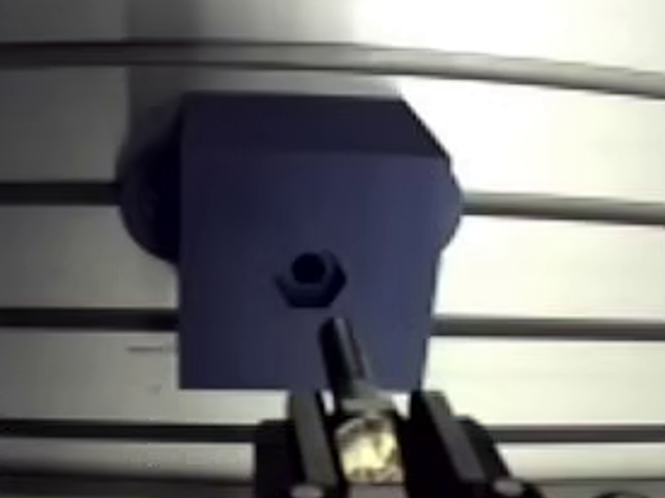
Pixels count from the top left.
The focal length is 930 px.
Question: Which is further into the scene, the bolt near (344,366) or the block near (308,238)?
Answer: The block

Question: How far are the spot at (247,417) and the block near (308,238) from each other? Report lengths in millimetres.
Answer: Around 127mm

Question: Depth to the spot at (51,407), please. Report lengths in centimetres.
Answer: Around 34.9cm

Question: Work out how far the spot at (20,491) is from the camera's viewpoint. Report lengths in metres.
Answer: Around 0.357m

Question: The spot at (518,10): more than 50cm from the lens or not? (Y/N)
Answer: N

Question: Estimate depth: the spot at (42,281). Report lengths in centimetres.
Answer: Around 32.8cm

